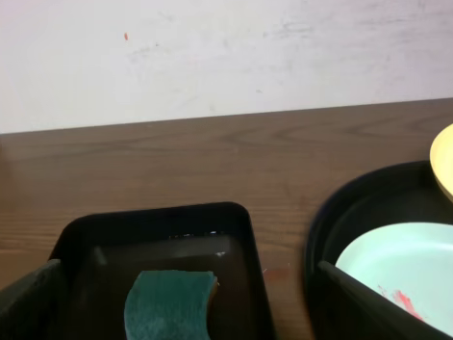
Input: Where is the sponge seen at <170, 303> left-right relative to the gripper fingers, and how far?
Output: From here, 1.4 centimeters to the left.
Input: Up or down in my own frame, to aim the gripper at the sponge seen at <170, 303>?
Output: It's down in the gripper's frame.
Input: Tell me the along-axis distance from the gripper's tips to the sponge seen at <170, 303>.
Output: Something like 9.9 centimeters.
